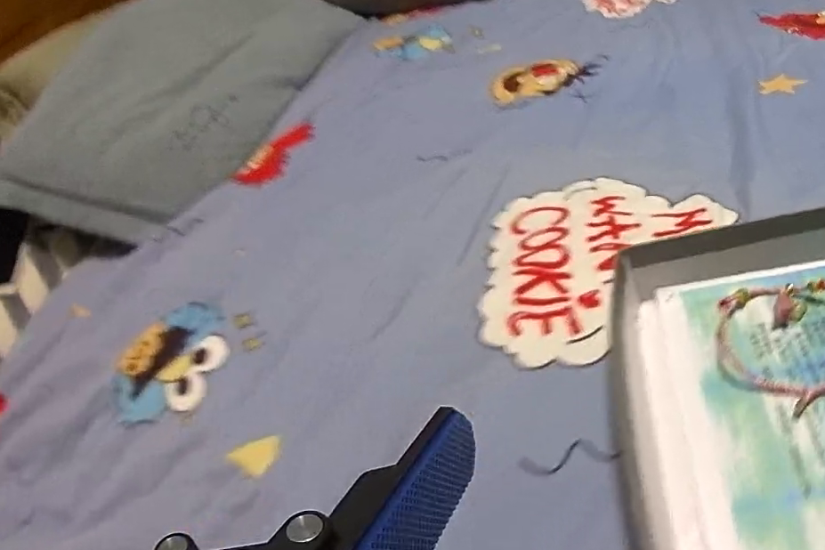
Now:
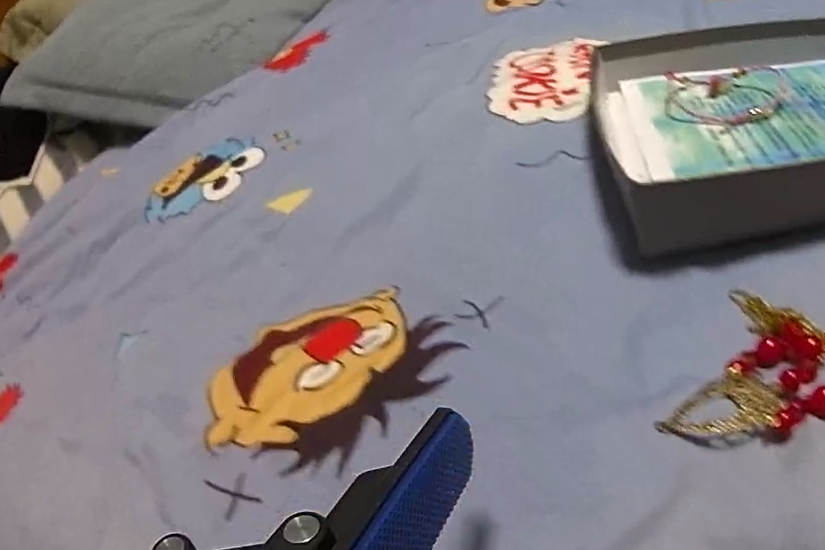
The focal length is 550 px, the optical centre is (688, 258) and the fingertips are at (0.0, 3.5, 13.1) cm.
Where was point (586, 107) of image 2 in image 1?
[610, 340]
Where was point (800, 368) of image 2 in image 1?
out of view
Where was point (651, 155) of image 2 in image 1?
[700, 467]
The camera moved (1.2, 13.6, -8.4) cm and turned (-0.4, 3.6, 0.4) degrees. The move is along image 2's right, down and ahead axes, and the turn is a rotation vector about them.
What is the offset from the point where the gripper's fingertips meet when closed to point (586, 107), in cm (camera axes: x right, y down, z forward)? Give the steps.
In image 1: (610, 340)
Lens distortion: small
Corrected for the turn = (610, 340) rotated by (0.4, -3.6, -0.4) degrees = (575, 338)
Disparity in y = 338 - 107 = 231 px
Pixels from centre = 338 - 258 = 80 px
Depth = (focal length * move down - pixels from centre * move ahead) / disparity = (550 * 13.6 - 80 * (-8.4)) / 231 = (7480 - (-672)) / 231 = 8152 / 231 = 35.3 cm
Right of the camera ≈ -6.8 cm
Down from the camera ≈ -10.1 cm
Offset = (right, down, depth) - fingertips = (-6.8, -10.1, 35.3) - (0.0, 3.5, 13.1) = (-6.8, -13.6, 22.2) cm
If I closed now, would that point be between the fingertips? no
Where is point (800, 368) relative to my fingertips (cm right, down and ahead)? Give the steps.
In image 1: out of view, so can't triangulate
Depth ≈ 17.6 cm
Right of the camera = (x - centre x) * depth / focal length = (800 - 688) * 17.6 / 550 = 3.6 cm
Down from the camera = (y - centre y) * depth / focal length = (368 - 258) * 17.6 / 550 = 3.5 cm
Offset = (right, down, depth) - fingertips = (3.6, 3.5, 17.6) - (0.0, 3.5, 13.1) = (3.6, 0.0, 4.5) cm
If I closed now, would that point be between the fingertips? no
